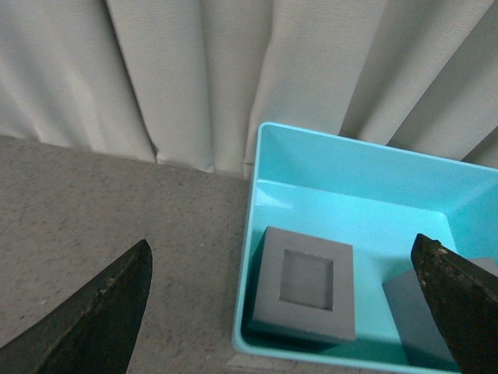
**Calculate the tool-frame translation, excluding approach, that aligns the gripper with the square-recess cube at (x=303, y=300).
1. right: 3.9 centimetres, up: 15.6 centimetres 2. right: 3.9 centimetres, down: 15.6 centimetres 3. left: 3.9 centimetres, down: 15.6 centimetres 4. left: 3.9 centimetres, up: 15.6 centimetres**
2. right: 3.9 centimetres, down: 15.6 centimetres

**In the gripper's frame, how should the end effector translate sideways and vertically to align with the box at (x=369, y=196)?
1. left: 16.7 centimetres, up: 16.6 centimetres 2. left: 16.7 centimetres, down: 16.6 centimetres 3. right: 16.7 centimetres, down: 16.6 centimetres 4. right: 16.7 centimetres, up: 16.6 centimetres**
3. right: 16.7 centimetres, down: 16.6 centimetres

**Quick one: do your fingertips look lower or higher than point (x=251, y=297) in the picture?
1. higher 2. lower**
1. higher

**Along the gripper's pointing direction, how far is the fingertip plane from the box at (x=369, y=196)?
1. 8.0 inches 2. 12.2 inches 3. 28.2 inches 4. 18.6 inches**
2. 12.2 inches

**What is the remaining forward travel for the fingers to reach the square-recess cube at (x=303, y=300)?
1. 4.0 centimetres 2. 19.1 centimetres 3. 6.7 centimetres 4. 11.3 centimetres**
4. 11.3 centimetres

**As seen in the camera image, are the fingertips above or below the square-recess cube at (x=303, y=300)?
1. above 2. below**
1. above

